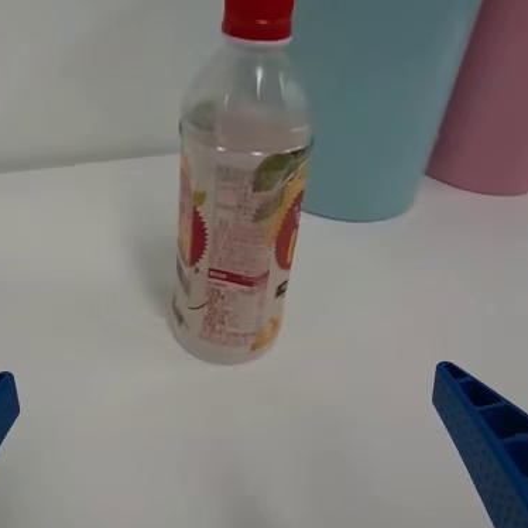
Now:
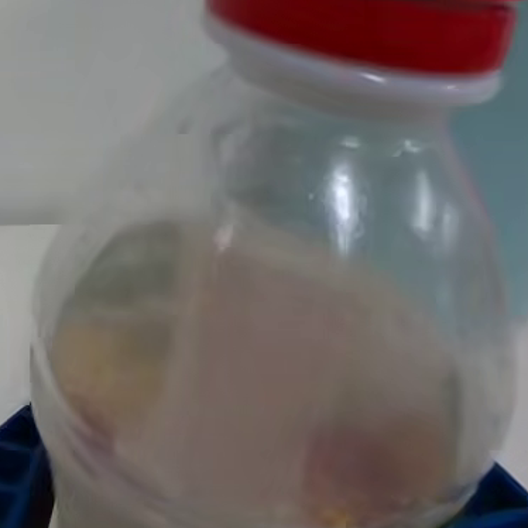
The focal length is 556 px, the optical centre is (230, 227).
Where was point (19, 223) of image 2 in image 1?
[103, 160]
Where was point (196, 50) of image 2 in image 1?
[203, 38]
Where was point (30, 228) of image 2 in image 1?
[111, 161]
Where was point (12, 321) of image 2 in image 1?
[116, 205]
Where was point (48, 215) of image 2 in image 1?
[120, 153]
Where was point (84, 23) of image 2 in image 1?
[135, 30]
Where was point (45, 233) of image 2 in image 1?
[121, 163]
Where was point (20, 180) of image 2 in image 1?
[103, 131]
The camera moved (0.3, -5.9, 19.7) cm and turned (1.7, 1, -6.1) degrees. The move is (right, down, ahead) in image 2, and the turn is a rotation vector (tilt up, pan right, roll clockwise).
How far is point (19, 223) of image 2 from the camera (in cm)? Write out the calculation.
Match in image 1: (103, 160)
Lens distortion: small
Without the rotation = (103, 160) rotated by (-1.7, -1, 6.1) degrees = (100, 163)
Shift in x = 100 - 19 = 81 px
Pixels from centre = 100 - 230 = -130 px
Depth = (focal length * move right - pixels from centre * move ahead) / shift = (556 * 0.3 - (-130) * 19.7) / 81 = (166.8 - (-2561)) / 81 = 2727.8 / 81 = 33.7 cm
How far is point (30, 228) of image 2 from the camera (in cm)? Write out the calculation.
Match in image 1: (111, 161)
Lens distortion: small
Without the rotation = (111, 161) rotated by (-1.7, -1, 6.1) degrees = (108, 165)
Shift in x = 108 - 30 = 78 px
Pixels from centre = 108 - 230 = -122 px
Depth = (focal length * move right - pixels from centre * move ahead) / shift = (556 * 0.3 - (-122) * 19.7) / 78 = (166.8 - (-2403.4)) / 78 = 2570.2 / 78 = 33.0 cm
